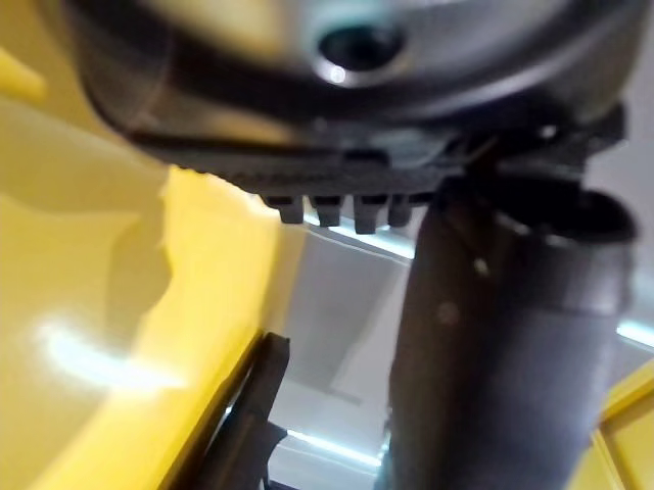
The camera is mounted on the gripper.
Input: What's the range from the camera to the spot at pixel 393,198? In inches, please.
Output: About 3.6 inches.
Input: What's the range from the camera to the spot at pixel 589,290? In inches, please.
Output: About 1.7 inches.
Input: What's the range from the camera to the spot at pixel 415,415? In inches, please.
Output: About 2.4 inches.
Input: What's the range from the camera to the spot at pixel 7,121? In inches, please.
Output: About 1.9 inches.
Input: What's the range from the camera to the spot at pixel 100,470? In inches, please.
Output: About 4.0 inches.
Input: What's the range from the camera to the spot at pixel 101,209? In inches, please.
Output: About 3.1 inches.
